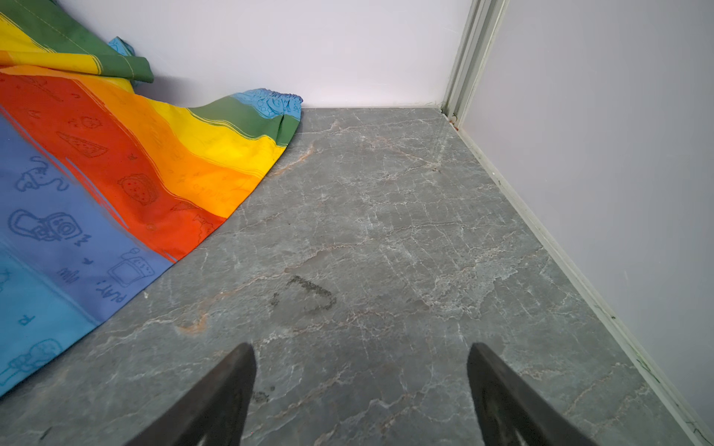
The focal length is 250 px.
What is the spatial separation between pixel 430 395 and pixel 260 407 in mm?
104

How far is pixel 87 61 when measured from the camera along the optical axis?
10.25 inches

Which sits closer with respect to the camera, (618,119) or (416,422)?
(416,422)

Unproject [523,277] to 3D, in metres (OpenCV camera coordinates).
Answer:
(0.146, 0.051, 0.221)

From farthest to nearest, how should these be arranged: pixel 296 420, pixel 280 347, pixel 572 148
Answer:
pixel 572 148 → pixel 280 347 → pixel 296 420

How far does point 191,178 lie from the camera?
0.27 meters

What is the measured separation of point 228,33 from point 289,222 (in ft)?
0.94

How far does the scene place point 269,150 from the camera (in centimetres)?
30.1

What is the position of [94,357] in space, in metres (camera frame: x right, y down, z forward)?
(-0.168, 0.085, 0.158)

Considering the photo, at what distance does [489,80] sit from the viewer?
0.37 m

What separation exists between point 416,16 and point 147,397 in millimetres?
482

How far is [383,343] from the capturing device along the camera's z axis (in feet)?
0.58

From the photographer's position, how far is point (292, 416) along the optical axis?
0.15m

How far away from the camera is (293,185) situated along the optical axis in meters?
0.27

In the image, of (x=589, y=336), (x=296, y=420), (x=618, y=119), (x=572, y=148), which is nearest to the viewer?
(x=296, y=420)

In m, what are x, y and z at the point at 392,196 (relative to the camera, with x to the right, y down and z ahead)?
(0.036, -0.019, 0.273)

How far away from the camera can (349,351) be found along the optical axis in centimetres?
17.1

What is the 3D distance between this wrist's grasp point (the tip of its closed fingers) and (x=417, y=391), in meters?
0.09

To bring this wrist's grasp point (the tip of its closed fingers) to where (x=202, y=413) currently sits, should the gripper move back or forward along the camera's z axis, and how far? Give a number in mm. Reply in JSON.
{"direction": "back", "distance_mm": 29}

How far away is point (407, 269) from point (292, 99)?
29.1 cm

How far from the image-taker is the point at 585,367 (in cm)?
17.7

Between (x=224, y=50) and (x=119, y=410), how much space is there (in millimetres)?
393

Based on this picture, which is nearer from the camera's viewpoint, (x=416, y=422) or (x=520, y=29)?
(x=416, y=422)

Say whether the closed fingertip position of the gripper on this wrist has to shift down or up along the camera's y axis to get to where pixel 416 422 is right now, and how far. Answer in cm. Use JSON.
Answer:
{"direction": "down", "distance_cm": 6.5}

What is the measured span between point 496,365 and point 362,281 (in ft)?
0.44

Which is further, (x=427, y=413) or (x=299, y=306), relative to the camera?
(x=299, y=306)

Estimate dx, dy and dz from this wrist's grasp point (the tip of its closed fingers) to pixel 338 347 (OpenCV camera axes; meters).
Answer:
(-0.013, 0.035, 0.078)
